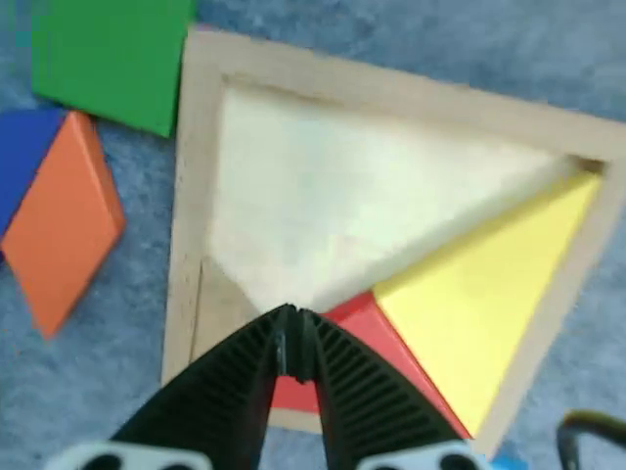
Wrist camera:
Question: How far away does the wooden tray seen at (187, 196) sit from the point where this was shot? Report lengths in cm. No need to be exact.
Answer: 12 centimetres

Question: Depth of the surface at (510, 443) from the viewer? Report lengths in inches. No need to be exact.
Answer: 7 inches

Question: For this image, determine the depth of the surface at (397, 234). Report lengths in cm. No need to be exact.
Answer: 13 centimetres

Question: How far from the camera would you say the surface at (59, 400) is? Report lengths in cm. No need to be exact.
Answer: 16 centimetres

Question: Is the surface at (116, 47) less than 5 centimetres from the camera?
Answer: no

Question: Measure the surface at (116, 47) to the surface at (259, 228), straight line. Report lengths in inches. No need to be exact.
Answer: 2 inches

